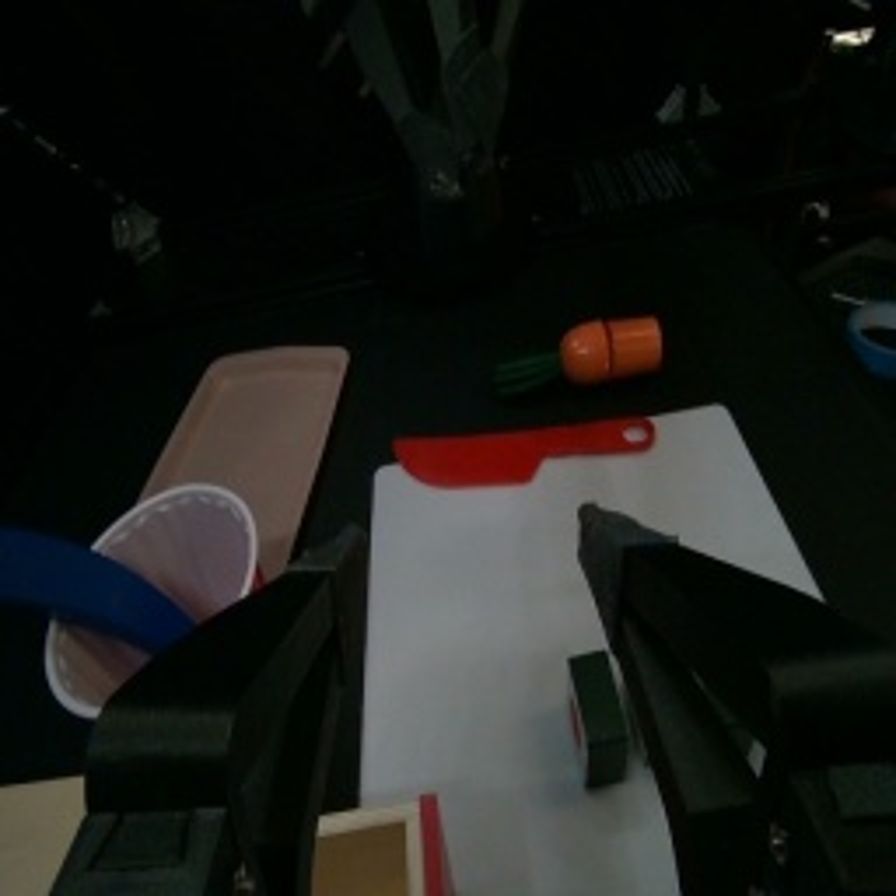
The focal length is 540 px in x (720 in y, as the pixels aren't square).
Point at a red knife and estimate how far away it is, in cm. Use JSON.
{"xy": [519, 449], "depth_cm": 38.5}
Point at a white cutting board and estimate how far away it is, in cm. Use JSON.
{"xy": [491, 526], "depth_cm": 35.4}
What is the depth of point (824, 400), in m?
0.374
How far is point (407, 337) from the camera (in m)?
0.490
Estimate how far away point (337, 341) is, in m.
0.505
